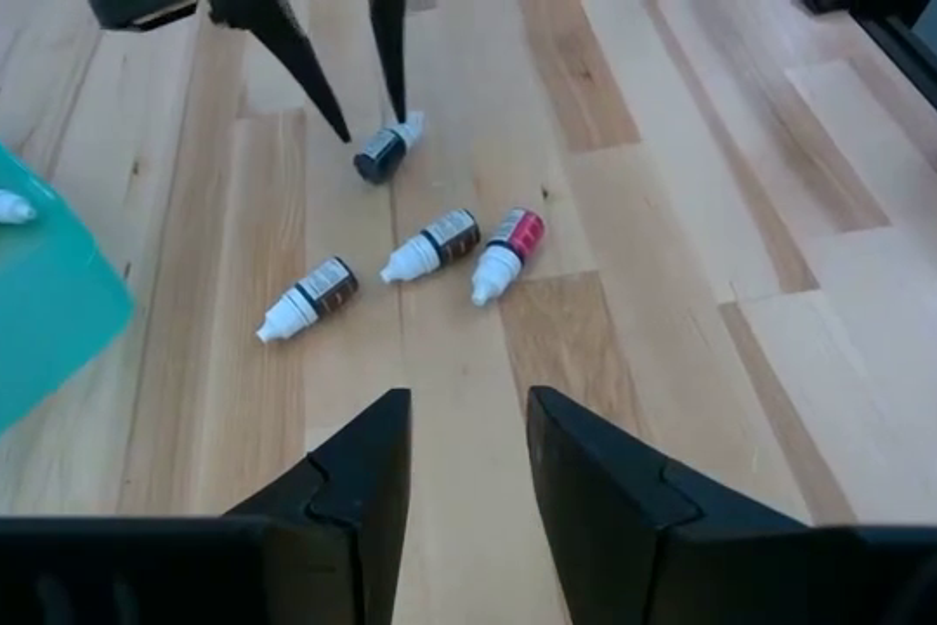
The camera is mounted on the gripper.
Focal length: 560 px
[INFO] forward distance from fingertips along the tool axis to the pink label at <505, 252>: 5 in.
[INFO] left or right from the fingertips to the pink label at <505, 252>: Right.
